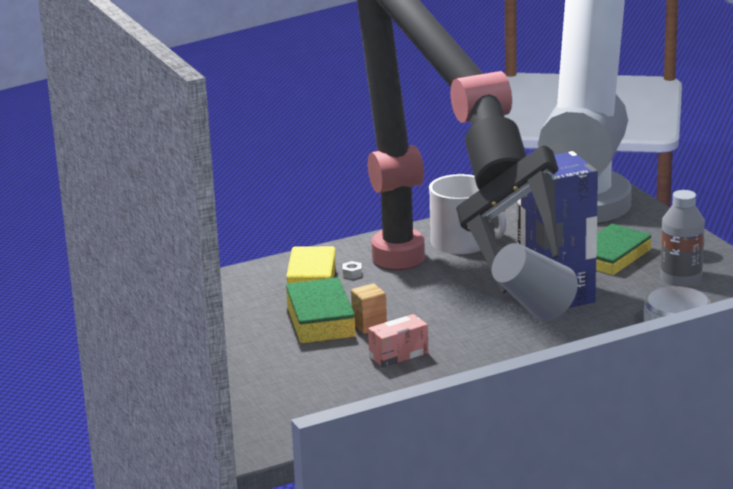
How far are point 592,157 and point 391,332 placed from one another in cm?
49.9

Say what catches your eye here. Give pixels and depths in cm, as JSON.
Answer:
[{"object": "sponge", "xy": [619, 247], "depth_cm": 256.8}]

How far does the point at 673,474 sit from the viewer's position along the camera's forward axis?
2067mm

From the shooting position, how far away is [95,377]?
99.23 inches

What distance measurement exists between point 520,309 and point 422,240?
20.2 cm

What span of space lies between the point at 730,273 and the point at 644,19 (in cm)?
383.2

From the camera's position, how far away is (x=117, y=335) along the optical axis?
7.770ft

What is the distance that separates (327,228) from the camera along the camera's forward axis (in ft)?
15.84

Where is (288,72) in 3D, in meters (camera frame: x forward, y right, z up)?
(5.918, -0.250, 0.549)

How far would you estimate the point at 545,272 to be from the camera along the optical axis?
2139 millimetres

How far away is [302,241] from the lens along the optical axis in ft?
15.63

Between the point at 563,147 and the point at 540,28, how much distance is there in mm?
3610

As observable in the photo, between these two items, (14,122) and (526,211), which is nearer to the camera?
(526,211)

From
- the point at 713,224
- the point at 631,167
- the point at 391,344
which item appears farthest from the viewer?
the point at 631,167

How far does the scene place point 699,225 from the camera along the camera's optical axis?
8.127 ft

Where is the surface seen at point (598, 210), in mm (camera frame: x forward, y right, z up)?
(2687, 337, 49)

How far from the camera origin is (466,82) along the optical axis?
234.7 centimetres

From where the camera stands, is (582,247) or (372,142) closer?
(582,247)
